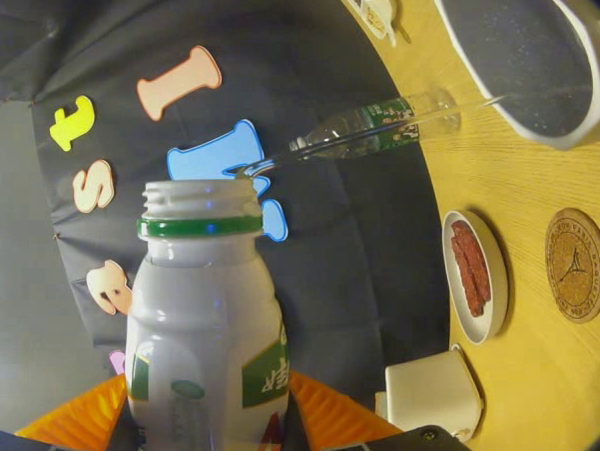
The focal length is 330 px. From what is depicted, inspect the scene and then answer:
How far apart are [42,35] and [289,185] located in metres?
0.911

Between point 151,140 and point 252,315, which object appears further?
point 151,140

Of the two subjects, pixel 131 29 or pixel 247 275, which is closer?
pixel 247 275

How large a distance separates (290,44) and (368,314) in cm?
81.7

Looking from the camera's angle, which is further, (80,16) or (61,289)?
(61,289)

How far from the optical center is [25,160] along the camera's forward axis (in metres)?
0.985

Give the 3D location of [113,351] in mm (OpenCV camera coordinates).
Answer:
(-732, 596, 1080)

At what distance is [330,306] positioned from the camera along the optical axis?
807 millimetres

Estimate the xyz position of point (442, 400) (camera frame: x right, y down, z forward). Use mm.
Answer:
(230, 277, 380)

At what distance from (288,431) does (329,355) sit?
31.35 inches

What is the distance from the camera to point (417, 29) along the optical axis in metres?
0.323

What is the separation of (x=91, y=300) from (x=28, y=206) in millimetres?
545

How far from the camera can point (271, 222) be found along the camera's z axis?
0.815 meters

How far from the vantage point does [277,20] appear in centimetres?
74.1

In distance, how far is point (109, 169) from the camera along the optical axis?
93.4cm

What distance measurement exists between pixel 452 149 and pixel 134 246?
940mm

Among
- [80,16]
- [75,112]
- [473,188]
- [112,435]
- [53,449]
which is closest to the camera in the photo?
[53,449]

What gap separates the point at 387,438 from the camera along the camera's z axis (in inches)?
2.89

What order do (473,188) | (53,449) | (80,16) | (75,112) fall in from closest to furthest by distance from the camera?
(53,449), (473,188), (80,16), (75,112)

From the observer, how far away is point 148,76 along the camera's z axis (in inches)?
33.24

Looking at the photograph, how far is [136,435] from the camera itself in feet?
0.279

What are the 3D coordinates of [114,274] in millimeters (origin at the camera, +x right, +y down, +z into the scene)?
(-640, 196, 997)
